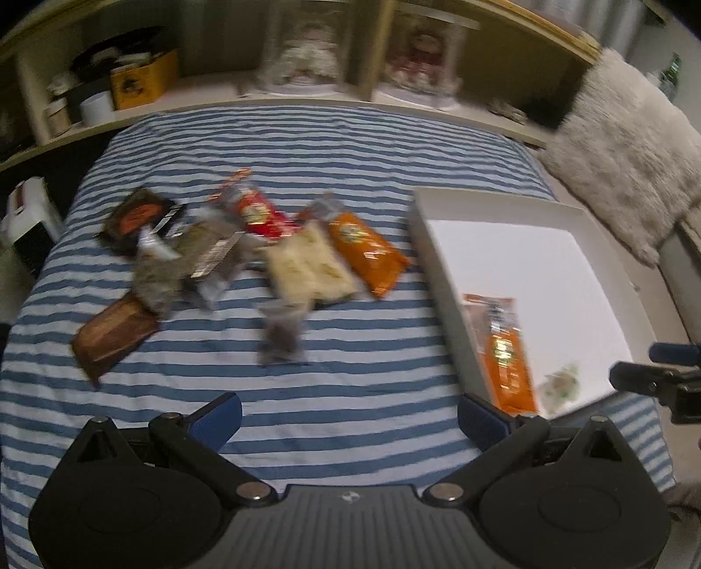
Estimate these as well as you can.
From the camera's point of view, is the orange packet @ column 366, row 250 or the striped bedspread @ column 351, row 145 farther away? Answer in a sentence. Ranking the striped bedspread @ column 351, row 145 and the orange packet @ column 366, row 250 by depth, the farther comes out as the striped bedspread.
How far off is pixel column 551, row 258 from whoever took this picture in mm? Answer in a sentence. Looking through the camera, pixel column 551, row 258 is about 398 millimeters away.
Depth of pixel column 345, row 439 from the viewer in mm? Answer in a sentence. The camera's distance to pixel column 345, row 439 comes out to 241 millimeters.
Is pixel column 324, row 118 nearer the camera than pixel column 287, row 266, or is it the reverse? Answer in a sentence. Of pixel column 324, row 118 and pixel column 287, row 266, the camera is closer to pixel column 287, row 266.
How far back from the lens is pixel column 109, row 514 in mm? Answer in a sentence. Pixel column 109, row 514 lies at roughly 43 millimeters from the camera.
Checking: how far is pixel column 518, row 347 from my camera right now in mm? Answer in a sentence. The distance between the lens and pixel column 518, row 347 is 279 millimeters.
